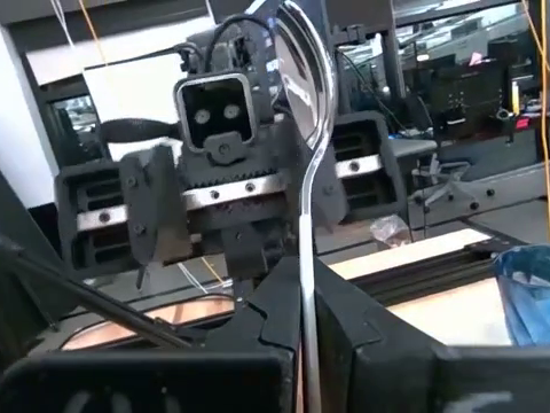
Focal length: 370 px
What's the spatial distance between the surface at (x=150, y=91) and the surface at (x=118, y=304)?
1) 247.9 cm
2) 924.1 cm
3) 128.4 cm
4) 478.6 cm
1)
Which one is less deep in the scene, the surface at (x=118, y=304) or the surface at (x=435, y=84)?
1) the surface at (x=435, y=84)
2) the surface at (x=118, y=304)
2)
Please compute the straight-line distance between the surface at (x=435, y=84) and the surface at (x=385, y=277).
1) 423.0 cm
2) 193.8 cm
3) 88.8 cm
2)
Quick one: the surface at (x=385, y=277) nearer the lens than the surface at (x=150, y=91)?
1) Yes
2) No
1)
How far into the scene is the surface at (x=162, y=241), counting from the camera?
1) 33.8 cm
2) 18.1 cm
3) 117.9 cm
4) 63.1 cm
2)
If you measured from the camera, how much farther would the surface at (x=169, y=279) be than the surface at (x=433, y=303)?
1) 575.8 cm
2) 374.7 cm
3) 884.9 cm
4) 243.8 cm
4)
